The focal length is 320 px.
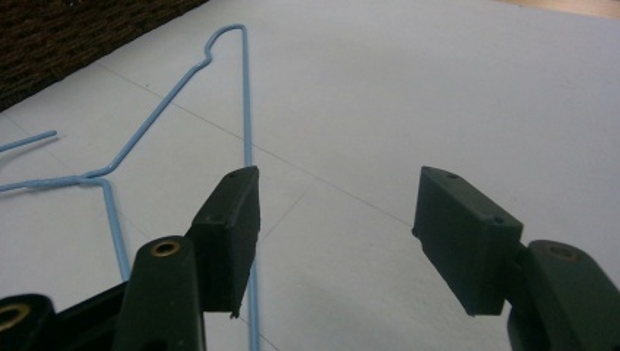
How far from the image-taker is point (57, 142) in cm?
25.3

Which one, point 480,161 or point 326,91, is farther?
point 326,91

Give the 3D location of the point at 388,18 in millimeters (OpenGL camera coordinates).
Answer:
(83, 166, -335)

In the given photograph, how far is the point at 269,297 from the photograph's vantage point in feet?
0.53

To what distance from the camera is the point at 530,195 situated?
0.19 m

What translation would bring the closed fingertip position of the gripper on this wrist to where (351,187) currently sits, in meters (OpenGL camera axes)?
(0.018, -0.002, -0.089)

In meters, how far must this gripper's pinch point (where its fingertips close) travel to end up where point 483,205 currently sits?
0.05

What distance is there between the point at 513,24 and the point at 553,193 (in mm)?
208

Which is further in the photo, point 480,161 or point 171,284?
point 480,161

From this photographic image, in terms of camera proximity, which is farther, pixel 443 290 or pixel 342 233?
pixel 342 233

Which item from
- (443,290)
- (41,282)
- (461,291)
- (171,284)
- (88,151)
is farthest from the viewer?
(88,151)

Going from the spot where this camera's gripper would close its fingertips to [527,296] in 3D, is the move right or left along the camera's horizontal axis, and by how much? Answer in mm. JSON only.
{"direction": "right", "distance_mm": 35}

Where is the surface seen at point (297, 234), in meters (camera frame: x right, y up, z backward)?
(-0.007, -0.034, -0.184)

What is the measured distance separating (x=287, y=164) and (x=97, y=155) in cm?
14.8

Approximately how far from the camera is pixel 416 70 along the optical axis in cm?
27.3

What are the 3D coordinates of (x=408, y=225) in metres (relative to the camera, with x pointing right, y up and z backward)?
(0.057, -0.029, -0.181)

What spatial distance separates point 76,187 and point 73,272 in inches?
2.66

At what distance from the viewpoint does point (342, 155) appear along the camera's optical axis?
21.9cm

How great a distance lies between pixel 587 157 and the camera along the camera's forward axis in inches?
7.89

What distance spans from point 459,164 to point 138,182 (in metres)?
0.22

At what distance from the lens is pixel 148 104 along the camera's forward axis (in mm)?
274

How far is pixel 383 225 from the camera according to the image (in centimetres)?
18.2

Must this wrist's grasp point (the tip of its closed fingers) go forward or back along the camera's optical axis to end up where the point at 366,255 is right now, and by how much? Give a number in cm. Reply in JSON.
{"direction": "forward", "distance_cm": 5.9}

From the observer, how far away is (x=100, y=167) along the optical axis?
0.23 m

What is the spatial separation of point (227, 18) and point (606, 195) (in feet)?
1.23

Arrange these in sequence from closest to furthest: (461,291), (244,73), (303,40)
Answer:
(461,291) < (244,73) < (303,40)

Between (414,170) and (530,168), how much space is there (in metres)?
0.07
